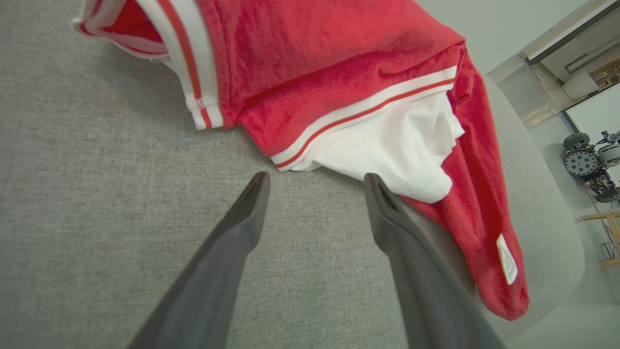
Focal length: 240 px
What's the camera's distance to the white panel seen at (396, 150) in m? Answer in a sentence. Answer: The camera is separated from the white panel seen at (396, 150) by 0.173 meters.
How far from the point at (216, 266) is the white panel seen at (396, 150) in m? Answer in a sentence. Answer: Measured point to point, the white panel seen at (396, 150) and the point at (216, 266) are 0.146 meters apart.
For this image, determine the depth of the point at (216, 266). In m, please. Answer in a sentence. Answer: The point at (216, 266) appears at a camera distance of 0.064 meters.
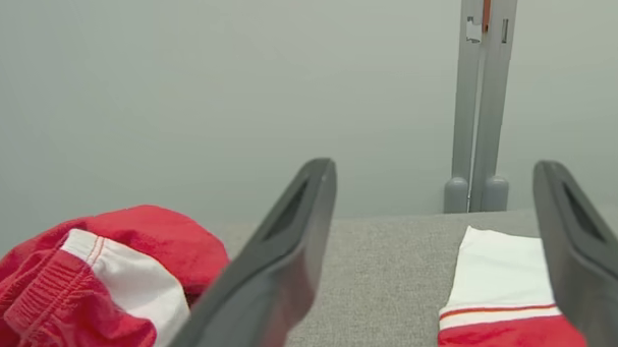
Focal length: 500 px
What's the camera's distance to the point at (396, 114) in m? Answer in a sentence. Answer: The camera is separated from the point at (396, 114) by 0.752 meters.
How far from the point at (163, 117) is the point at (262, 150) in m? Answer in a sentence. Answer: Measured point to point, the point at (262, 150) and the point at (163, 117) are 0.147 meters apart.
For this image, determine the depth of the point at (118, 268). In m, please. Answer in a sentence. Answer: The point at (118, 268) appears at a camera distance of 0.294 meters.
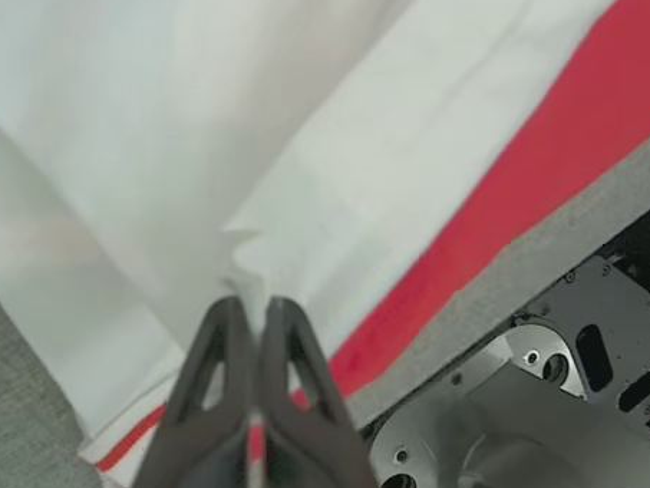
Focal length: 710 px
What's the camera's distance to the white sleeve seen at (237, 72) in m? Answer in a sentence. Answer: The camera is separated from the white sleeve seen at (237, 72) by 0.154 meters.
How far from the point at (78, 85) is the white sleeve seen at (237, 72) in m? Answer in a sentence. Answer: Measured point to point, the white sleeve seen at (237, 72) and the point at (78, 85) are 0.035 meters apart.
For this image, determine the depth of the point at (78, 85). In m, please. Answer in a sentence. Answer: The point at (78, 85) appears at a camera distance of 0.138 meters.
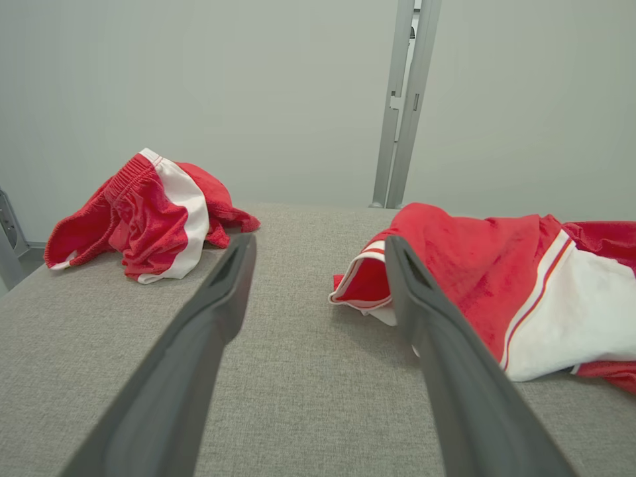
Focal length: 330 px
What's the camera's distance to the point at (523, 182) in m? Answer in a sentence. Answer: The camera is separated from the point at (523, 182) by 0.786 meters.
How far from the crumpled spare seen at (152, 212) is the point at (388, 411) in m? Answer in a sentence. Answer: Measured point to point, the point at (388, 411) and the crumpled spare seen at (152, 212) are 0.250 meters apart.
For this image, determine the depth of the point at (183, 379). In m, please. Answer in a sentence. Answer: The point at (183, 379) appears at a camera distance of 0.062 meters.
